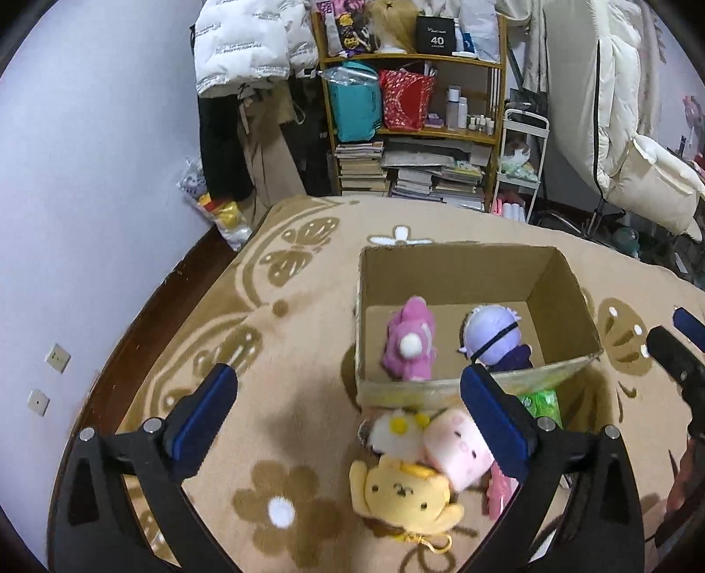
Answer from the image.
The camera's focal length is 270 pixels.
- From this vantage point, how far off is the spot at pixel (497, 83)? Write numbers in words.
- seventy-one centimetres
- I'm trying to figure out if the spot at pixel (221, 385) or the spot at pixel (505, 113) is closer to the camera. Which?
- the spot at pixel (221, 385)
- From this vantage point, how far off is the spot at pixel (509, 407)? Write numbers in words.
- seven centimetres
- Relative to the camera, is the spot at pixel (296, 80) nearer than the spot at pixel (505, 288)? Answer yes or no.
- no
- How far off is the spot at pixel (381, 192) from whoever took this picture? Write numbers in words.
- one hundred fifteen centimetres
